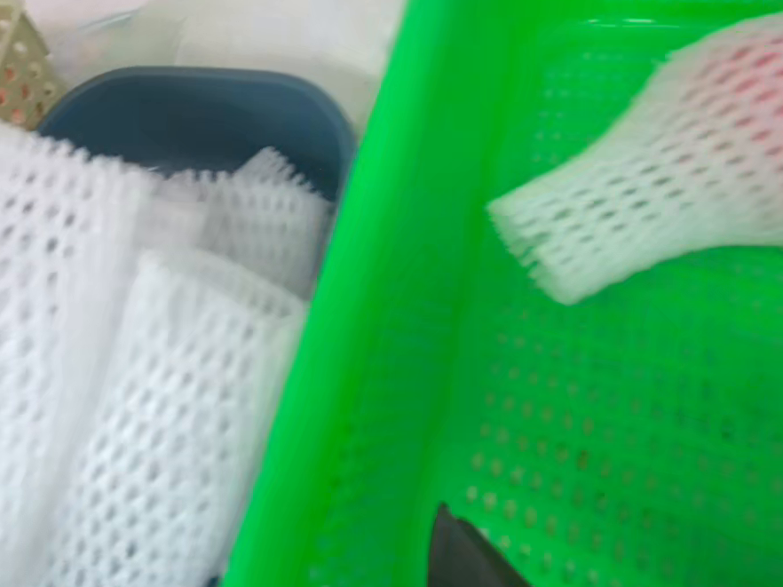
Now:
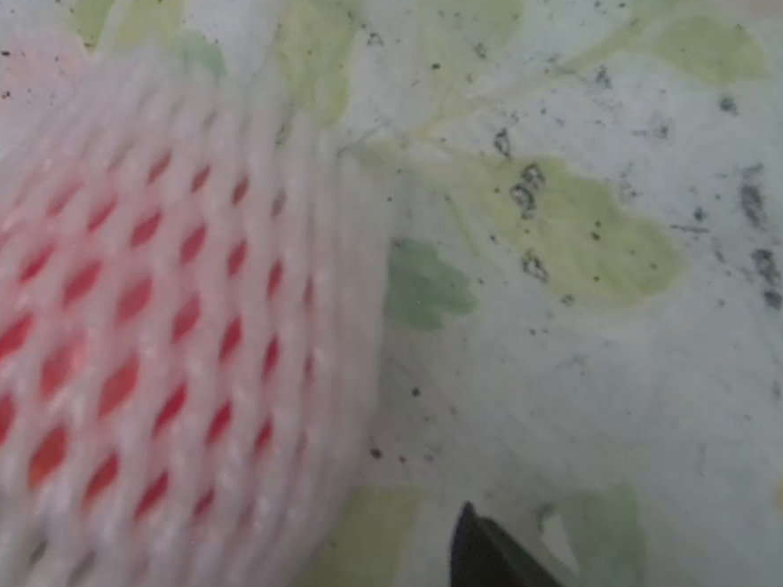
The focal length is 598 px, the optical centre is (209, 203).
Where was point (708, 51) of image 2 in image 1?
out of view
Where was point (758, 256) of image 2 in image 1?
out of view
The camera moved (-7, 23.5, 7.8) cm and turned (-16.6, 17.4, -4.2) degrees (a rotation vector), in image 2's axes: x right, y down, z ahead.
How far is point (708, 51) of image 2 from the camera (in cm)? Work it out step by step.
In image 1: out of view, so can't triangulate
Depth ~ 14.6 cm
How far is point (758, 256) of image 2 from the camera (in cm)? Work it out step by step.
In image 1: out of view, so can't triangulate
Depth ~ 13.6 cm
